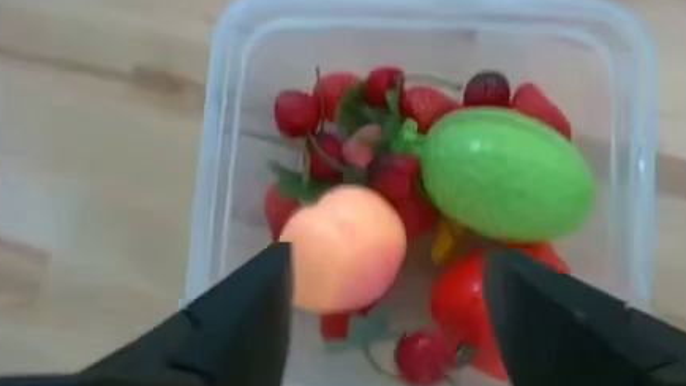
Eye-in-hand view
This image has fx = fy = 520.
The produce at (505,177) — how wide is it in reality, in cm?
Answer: Around 5.1 cm, I'd say.
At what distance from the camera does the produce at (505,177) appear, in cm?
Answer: The produce at (505,177) sits about 19.9 cm away.
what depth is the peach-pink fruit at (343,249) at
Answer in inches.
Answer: I'd estimate 8.0 in.
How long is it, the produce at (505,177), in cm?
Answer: It comes to about 7.3 cm.
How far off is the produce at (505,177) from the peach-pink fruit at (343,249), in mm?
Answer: Just about 68 mm.
